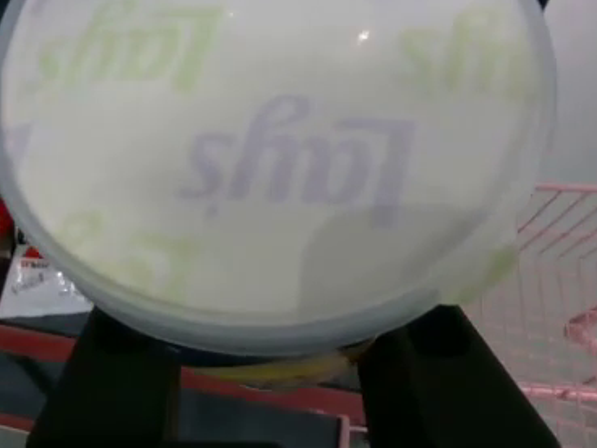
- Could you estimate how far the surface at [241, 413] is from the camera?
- 103.2 centimetres
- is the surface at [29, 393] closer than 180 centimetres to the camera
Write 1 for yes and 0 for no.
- 1
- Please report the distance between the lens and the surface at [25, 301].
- 68.4 centimetres
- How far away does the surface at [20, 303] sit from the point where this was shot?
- 68.4 centimetres
